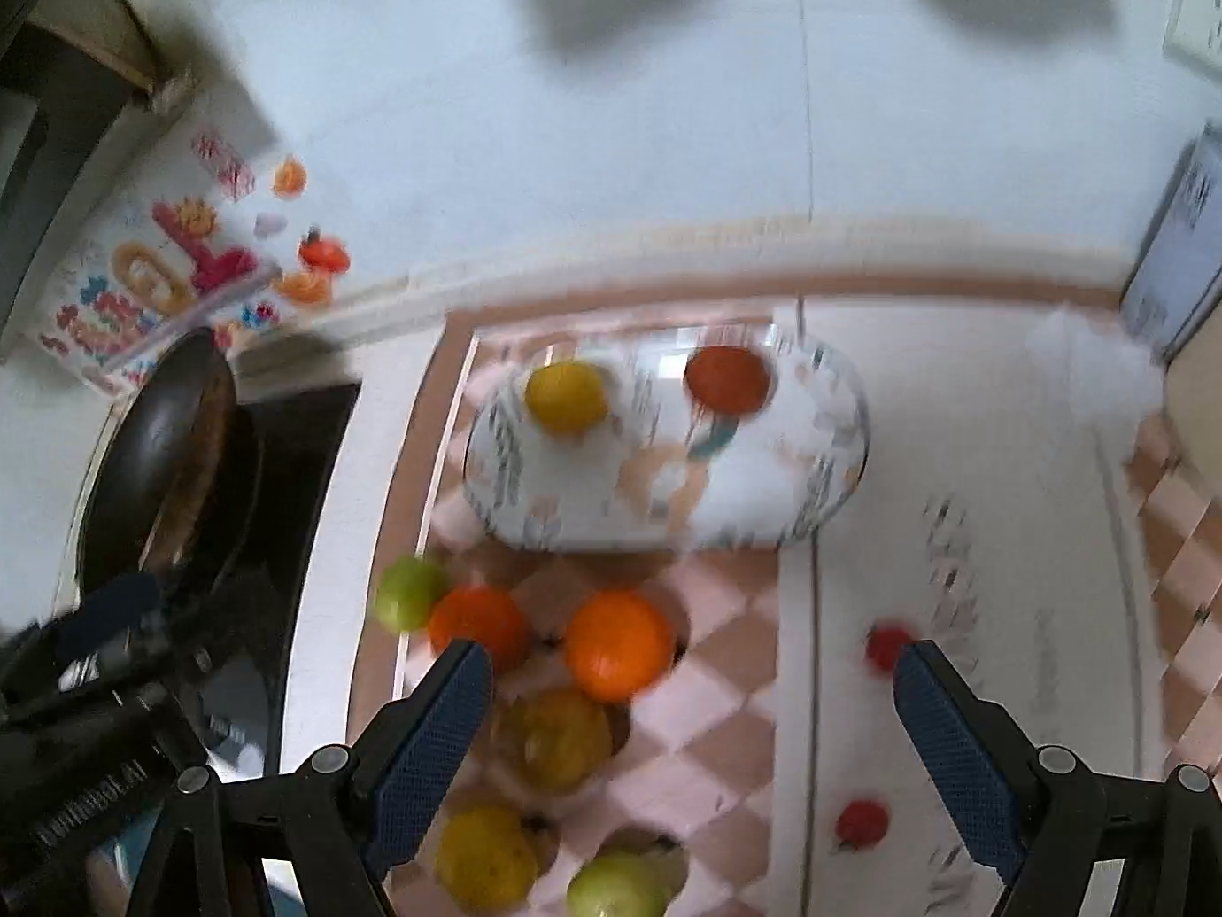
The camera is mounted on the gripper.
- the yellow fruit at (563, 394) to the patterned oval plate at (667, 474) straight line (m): 0.085
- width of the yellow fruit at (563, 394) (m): 0.052
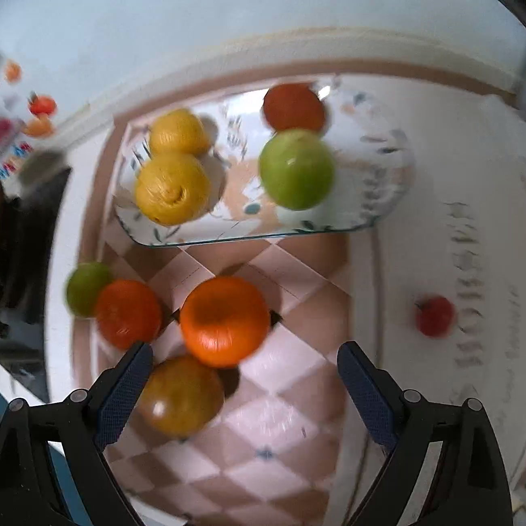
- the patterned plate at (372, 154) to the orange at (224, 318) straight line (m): 0.176
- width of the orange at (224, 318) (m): 0.061
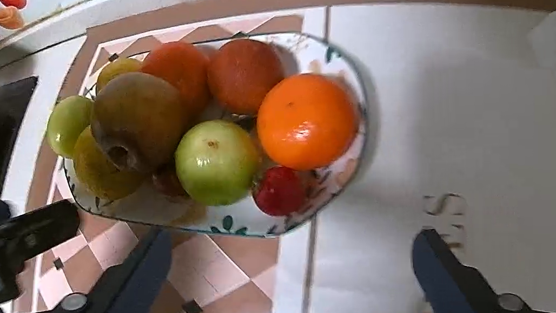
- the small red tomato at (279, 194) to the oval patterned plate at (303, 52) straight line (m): 0.115
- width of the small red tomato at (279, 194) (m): 0.030
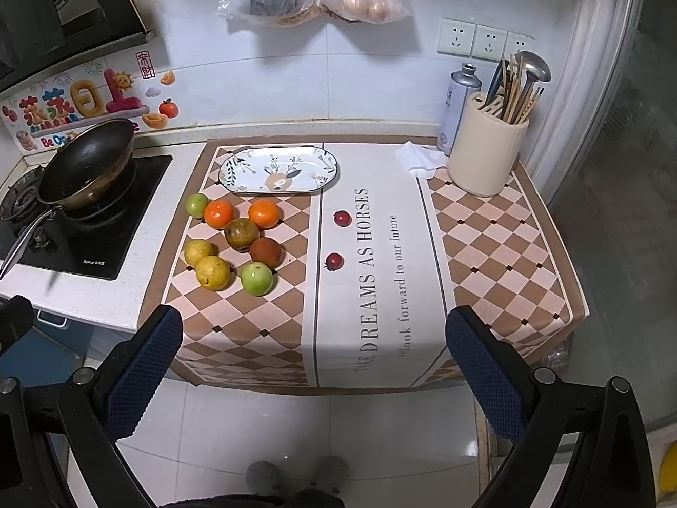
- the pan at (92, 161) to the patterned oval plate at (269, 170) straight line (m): 0.511
